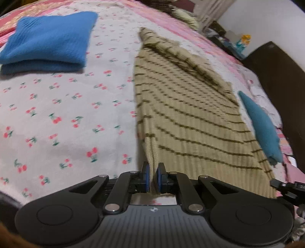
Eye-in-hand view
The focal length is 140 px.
The photo places pixel column 79, row 42 at a depth of 6.8 inches.
From the lens, the cherry-print bed sheet near column 57, row 114 is about 5.8 inches away.
Of pixel column 233, row 40 and the folded blue knit near column 49, row 40, the more remote from the camera is pixel column 233, row 40.
